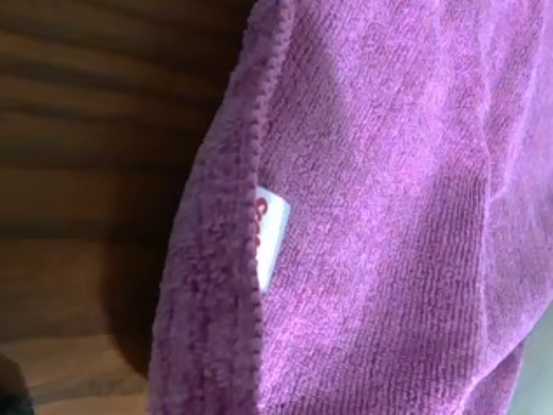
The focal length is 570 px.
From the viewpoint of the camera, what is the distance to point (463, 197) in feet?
0.657

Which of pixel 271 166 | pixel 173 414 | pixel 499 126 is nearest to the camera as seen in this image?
pixel 173 414

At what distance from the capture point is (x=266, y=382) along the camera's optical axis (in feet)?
0.471

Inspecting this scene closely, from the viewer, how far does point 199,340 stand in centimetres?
9.1

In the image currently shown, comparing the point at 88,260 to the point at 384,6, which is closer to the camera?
the point at 88,260

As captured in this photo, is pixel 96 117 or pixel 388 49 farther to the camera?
pixel 388 49

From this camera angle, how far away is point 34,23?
8.9 cm

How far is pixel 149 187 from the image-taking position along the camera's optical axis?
111 millimetres

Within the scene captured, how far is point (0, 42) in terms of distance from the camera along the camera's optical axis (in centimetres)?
8.6

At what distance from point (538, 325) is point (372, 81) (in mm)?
267

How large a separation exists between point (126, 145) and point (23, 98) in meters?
0.021

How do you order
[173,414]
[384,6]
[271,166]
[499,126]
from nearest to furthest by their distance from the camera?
[173,414], [271,166], [384,6], [499,126]

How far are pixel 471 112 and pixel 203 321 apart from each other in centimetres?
14.8

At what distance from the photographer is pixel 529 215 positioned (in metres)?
0.266

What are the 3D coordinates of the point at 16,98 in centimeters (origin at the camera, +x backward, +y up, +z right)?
(-8.9, 1.7, -4.1)

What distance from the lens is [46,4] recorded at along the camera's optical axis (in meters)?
0.090

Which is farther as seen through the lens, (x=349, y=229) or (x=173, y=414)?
(x=349, y=229)

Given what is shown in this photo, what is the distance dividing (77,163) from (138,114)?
15 mm

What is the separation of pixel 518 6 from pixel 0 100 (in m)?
0.210

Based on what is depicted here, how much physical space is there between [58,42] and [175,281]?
0.044m

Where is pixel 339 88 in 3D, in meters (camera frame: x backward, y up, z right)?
(-0.149, 0.031, 0.016)

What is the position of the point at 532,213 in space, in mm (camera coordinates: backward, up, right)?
(-271, -3, 124)

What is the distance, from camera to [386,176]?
6.78 inches
